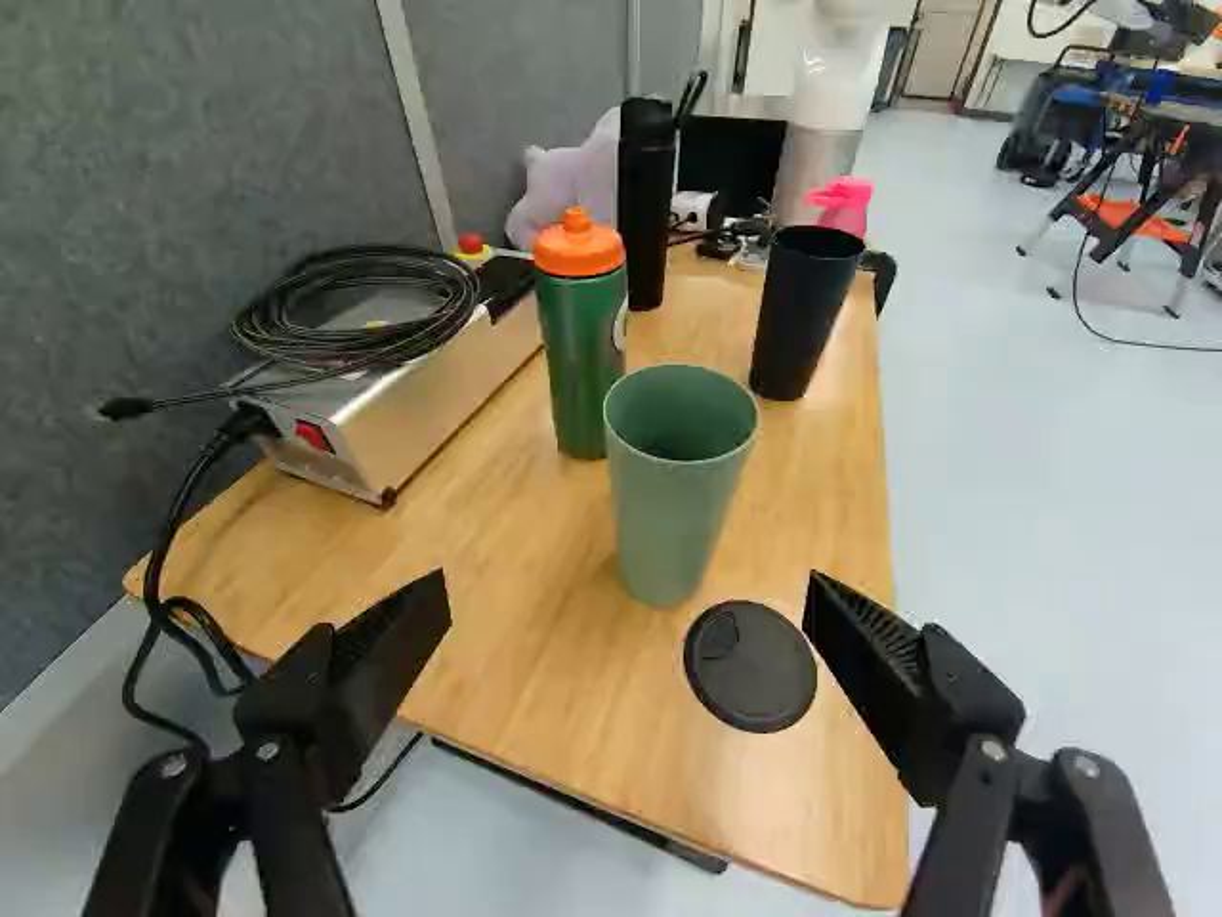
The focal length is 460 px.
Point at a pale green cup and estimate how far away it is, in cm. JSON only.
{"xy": [673, 501], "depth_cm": 24.8}
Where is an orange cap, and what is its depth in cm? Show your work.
Pixel: (577, 247)
Edges: (533, 242), (621, 242)
Size in the image = 621 - 533 = 88 px
Real size ~ 6.3 cm
Depth = focal length * real size / size in the image = 460 * 6.3 / 88 = 32.9 cm
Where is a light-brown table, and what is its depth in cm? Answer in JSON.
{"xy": [545, 660], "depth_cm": 32.2}
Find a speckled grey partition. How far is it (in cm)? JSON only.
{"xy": [189, 209], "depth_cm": 37.3}
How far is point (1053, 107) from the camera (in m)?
3.638
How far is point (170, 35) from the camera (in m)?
0.324
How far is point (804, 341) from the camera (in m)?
0.470
